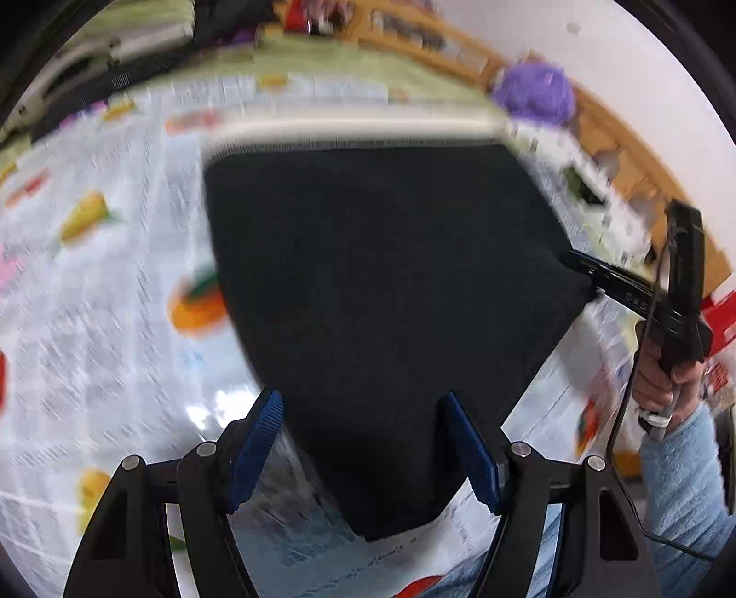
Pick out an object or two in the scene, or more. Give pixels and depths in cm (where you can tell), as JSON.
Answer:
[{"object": "white waistband", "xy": [350, 131], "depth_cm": 30.0}, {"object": "fruit-printed sheet", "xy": [106, 285]}]

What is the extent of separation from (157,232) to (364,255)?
0.496 ft

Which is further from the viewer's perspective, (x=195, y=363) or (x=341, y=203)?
(x=341, y=203)

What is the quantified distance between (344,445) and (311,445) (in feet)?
0.056

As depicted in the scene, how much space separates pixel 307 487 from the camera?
0.419 feet

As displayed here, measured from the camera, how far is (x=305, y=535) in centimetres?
11.4

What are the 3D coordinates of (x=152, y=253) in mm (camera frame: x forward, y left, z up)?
(150, 144, 45)

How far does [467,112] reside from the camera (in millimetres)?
603

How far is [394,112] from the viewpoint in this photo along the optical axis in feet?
1.236

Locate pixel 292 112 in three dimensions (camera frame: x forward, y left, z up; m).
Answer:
(0.281, 0.090, 0.261)

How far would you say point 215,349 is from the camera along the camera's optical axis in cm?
14.5

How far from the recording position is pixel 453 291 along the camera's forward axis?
17.9cm

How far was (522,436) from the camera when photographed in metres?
0.186

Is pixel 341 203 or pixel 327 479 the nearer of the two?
pixel 327 479

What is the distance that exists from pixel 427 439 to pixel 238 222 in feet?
0.586

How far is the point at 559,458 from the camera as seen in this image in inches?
7.40

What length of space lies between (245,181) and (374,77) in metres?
0.580
